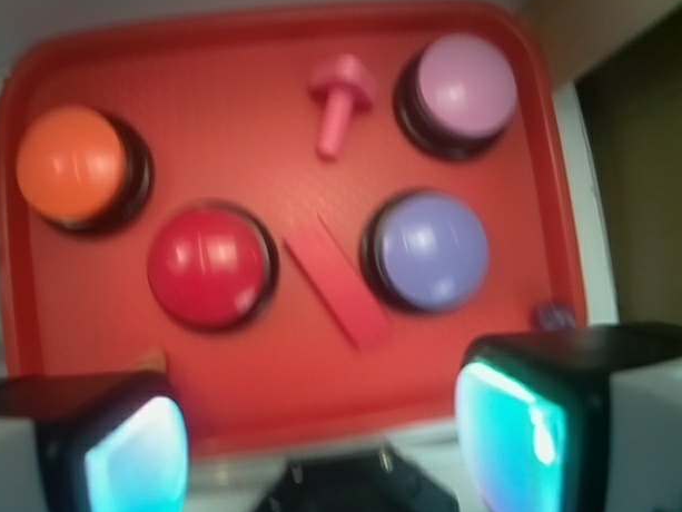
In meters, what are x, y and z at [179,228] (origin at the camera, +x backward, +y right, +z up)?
(-0.227, -0.102, 0.017)

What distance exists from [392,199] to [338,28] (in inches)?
5.45

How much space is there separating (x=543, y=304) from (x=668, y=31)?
207mm

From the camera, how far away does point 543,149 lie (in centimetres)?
28.0

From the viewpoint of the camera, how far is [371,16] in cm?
27.0

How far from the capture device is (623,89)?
26.9cm

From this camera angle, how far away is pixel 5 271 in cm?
22.8

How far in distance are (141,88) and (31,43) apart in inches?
3.80

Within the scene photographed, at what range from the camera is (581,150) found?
11.88 inches

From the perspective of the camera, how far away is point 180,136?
25.8 cm

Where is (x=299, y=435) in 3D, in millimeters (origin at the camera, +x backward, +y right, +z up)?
(-247, -28, -124)

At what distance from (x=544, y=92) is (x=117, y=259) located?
33.8 cm

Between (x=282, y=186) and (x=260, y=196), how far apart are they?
17mm

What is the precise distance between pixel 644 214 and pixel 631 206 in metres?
0.013

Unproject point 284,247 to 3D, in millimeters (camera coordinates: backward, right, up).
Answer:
(-261, -40, 6)

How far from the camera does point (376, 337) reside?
0.257m

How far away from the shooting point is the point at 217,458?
24.0cm

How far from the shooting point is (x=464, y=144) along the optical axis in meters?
0.259
